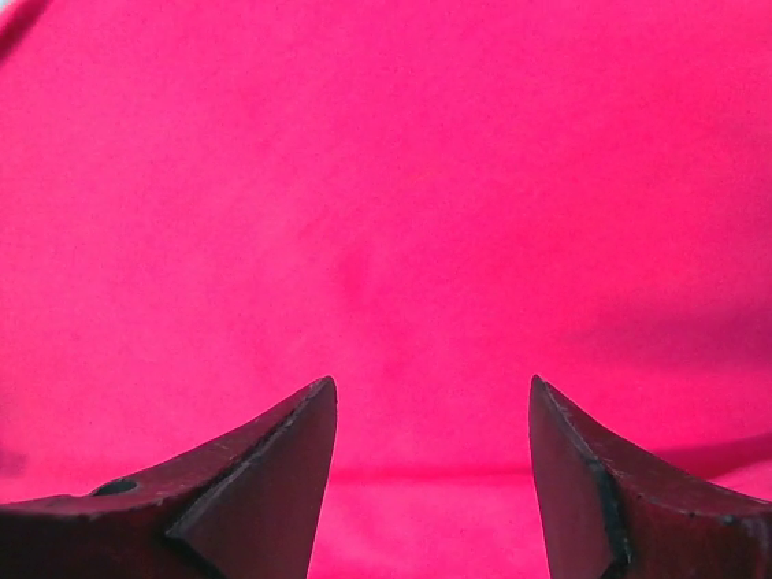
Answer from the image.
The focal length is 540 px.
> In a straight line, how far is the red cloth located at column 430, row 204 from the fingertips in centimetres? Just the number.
8.6
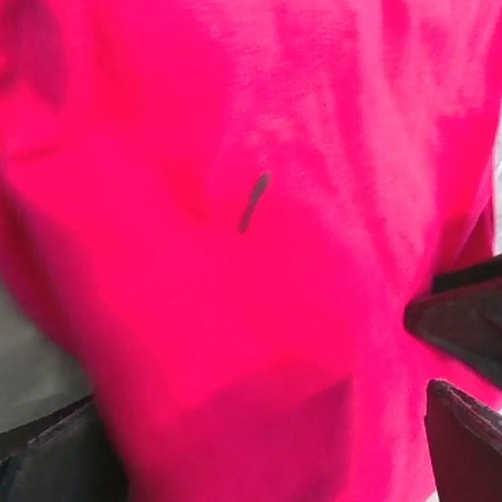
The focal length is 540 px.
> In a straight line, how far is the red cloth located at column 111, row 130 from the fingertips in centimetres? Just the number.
8.0
